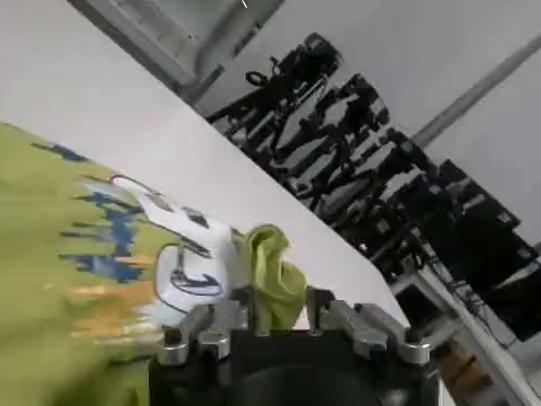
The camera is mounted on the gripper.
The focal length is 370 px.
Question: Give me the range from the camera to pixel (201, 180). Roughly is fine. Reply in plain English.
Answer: Somewhere near 398 millimetres.

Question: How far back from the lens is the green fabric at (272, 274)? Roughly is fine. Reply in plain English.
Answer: It's 221 millimetres away.

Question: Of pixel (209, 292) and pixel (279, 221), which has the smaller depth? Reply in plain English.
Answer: Pixel (209, 292), by the look of it.

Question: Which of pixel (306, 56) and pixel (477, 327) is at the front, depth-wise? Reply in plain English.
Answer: The nearer one is pixel (306, 56).

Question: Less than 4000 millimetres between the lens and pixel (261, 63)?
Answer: yes

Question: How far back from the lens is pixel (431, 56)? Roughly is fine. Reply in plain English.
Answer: Close to 1677 millimetres.

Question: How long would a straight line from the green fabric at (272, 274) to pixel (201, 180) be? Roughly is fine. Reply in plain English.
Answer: It comes to 205 millimetres.

